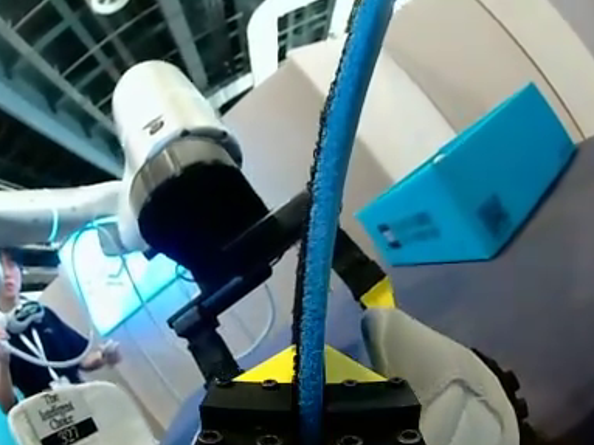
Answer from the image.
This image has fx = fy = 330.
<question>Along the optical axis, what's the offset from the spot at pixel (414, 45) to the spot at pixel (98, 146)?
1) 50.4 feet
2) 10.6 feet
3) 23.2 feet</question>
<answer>2</answer>
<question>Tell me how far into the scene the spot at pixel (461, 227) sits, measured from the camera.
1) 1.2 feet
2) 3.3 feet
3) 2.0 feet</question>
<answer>1</answer>
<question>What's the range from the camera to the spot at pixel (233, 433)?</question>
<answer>0.2 feet</answer>
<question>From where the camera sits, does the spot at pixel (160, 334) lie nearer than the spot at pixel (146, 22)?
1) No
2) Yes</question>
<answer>2</answer>
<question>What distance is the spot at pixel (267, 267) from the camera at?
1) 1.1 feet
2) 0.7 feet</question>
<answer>2</answer>
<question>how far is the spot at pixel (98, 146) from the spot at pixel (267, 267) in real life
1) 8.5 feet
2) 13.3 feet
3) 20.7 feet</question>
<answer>3</answer>
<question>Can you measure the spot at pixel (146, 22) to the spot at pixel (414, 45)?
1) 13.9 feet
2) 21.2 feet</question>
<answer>1</answer>
